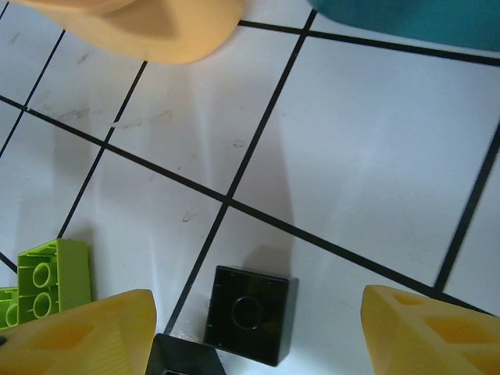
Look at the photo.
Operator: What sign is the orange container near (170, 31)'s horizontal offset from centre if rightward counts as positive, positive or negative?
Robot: negative
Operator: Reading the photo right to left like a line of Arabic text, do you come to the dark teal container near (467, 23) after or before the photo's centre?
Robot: before
